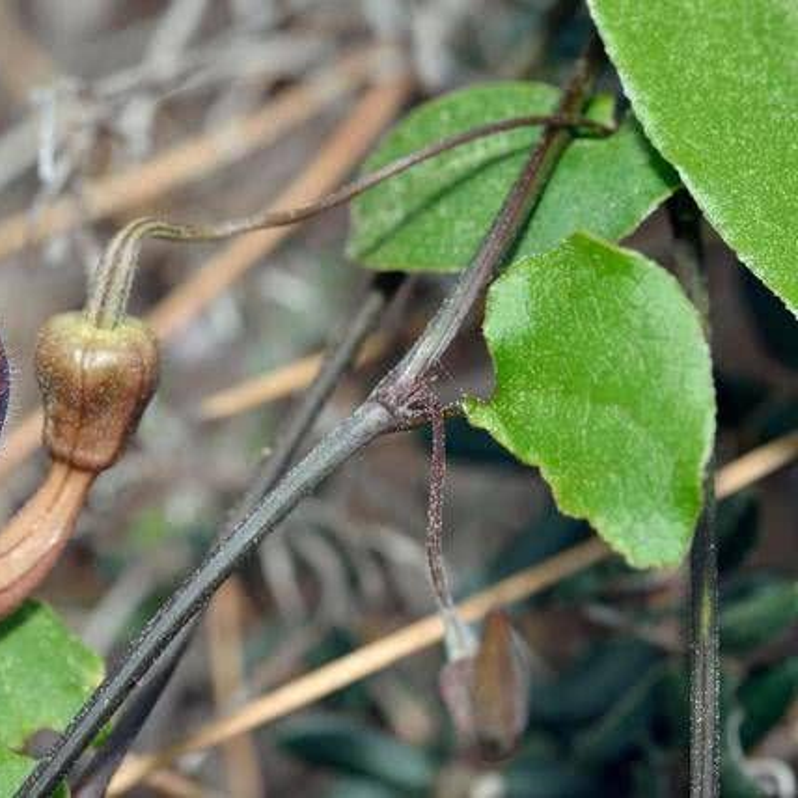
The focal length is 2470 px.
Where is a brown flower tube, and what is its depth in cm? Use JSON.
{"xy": [79, 455], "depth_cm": 15.4}
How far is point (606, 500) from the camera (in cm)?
13.8
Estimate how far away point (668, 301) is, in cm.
13.8
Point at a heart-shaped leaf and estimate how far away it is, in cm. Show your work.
Pixel: (603, 390)
Endpoints: (554, 248), (666, 562)
Size in pixels = √((666 − 554)² + (562 − 248)²) = 333 px
Real size ≈ 1.9 cm
Depth = focal length × real size ÷ size in pixels = 2470 × 1.9 ÷ 333 = 14.1 cm
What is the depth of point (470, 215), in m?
0.163
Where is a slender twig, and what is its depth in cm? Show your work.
Pixel: (429, 625)
Endpoints: (110, 793), (793, 446)
Size in pixels = √((793 − 110)² + (793 − 446)²) = 766 px
Real size ≈ 5.5 cm
Depth = focal length × real size ÷ size in pixels = 2470 × 5.5 ÷ 766 = 17.7 cm
